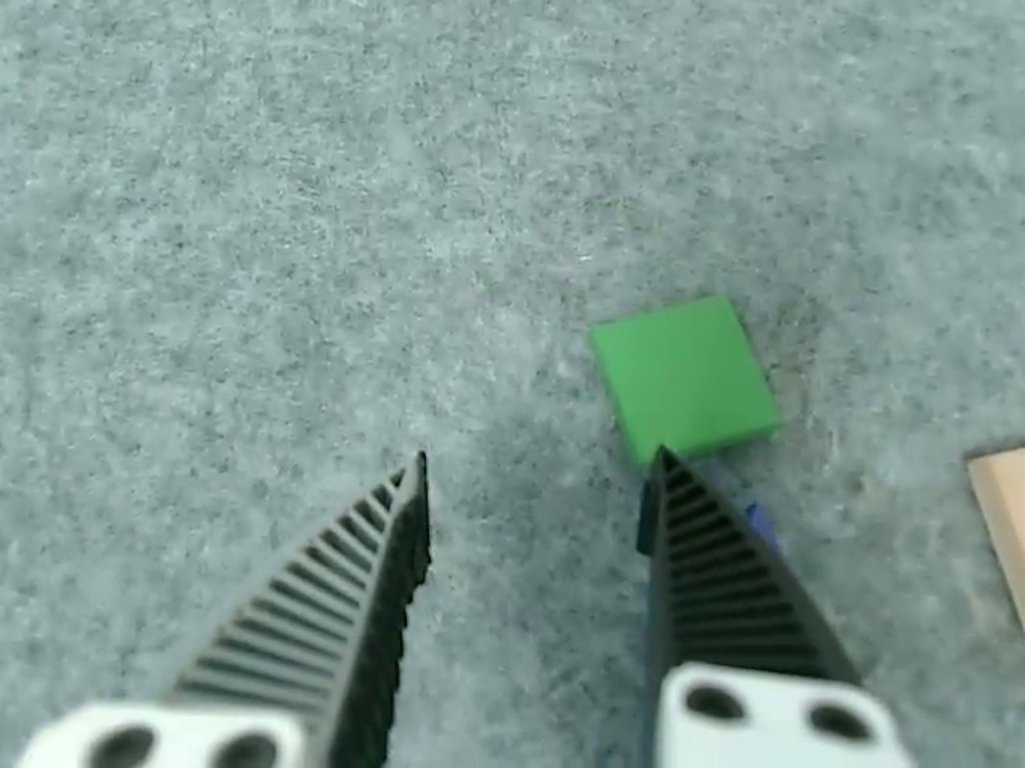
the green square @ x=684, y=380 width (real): 0.034 m
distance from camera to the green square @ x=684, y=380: 0.165 m
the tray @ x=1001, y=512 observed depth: 0.162 m
